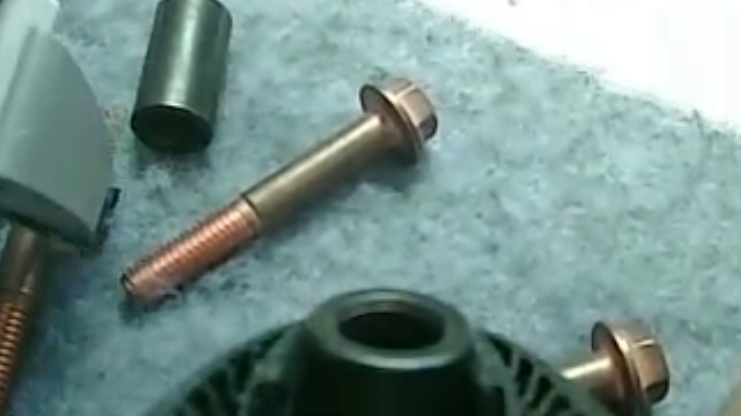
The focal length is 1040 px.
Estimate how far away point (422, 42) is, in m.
0.257
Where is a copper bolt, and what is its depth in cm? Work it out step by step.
Position in the image: (399, 122)
Edges: (138, 259), (429, 101)
Apparent size = sqrt((429 - 138)**2 + (259 - 101)**2) = 331 px
Real size ~ 7.0 cm
Distance = focal length * real size / apparent size = 1040 * 7.0 / 331 = 22.0 cm
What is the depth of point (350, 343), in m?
0.114
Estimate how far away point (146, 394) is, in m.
0.198
